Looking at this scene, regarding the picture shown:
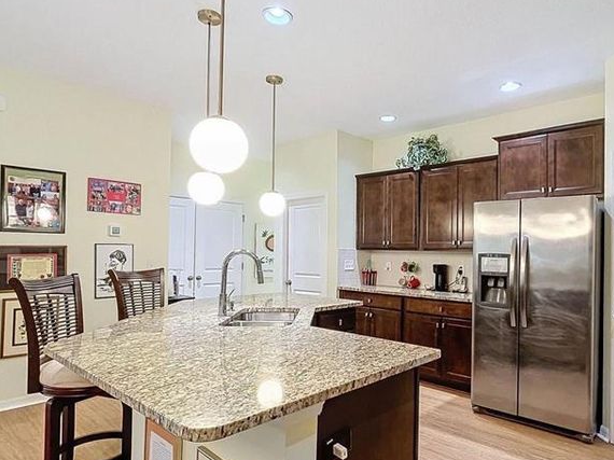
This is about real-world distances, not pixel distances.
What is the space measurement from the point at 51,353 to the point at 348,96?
10.5ft

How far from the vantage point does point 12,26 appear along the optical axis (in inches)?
123

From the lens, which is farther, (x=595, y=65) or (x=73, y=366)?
(x=595, y=65)

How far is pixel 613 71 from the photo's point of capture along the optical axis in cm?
279

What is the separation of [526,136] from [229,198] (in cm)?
418

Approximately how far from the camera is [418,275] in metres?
4.90

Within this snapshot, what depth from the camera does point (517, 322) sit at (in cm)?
307

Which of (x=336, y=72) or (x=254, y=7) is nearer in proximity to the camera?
(x=254, y=7)

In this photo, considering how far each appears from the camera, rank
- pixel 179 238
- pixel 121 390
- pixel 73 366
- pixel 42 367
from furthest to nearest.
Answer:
pixel 179 238 → pixel 42 367 → pixel 73 366 → pixel 121 390

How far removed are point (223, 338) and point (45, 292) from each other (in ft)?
3.87

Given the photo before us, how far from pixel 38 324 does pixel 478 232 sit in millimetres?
3037

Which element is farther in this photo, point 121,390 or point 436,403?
point 436,403

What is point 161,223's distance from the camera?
14.9 feet

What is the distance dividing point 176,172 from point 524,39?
178 inches

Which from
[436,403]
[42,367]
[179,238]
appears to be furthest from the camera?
[179,238]

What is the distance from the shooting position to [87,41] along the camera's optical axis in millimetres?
3242

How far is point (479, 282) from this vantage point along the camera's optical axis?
11.0 ft

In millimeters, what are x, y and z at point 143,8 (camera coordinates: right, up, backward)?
(-957, 1337, -2757)

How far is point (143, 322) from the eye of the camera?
7.59ft

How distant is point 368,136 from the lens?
5402 mm

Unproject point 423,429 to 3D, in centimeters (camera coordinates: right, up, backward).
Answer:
(90, -151, -305)

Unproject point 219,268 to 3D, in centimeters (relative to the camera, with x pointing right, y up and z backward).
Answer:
(-121, -57, -630)

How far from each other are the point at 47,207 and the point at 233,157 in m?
2.79
